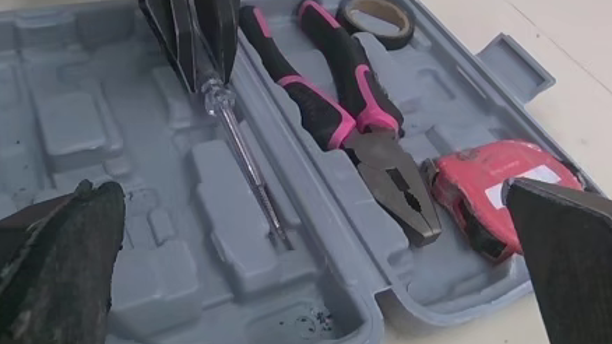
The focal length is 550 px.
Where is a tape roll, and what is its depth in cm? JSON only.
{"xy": [365, 13], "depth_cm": 32.5}
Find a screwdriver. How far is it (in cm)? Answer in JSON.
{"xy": [218, 97], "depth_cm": 23.6}
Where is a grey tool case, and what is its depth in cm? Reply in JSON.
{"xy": [231, 323], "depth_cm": 18.2}
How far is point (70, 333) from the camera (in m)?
0.071
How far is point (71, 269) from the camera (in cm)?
7.4
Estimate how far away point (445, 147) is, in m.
0.251
